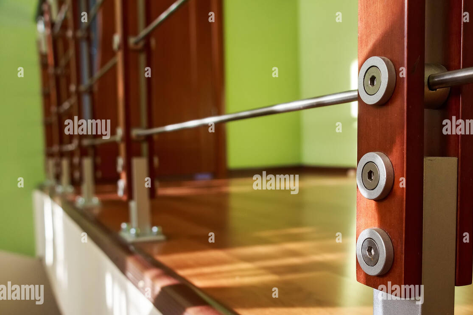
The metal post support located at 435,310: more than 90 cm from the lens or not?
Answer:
No.
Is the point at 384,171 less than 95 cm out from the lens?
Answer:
Yes.
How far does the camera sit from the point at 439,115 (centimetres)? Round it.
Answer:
47 cm.
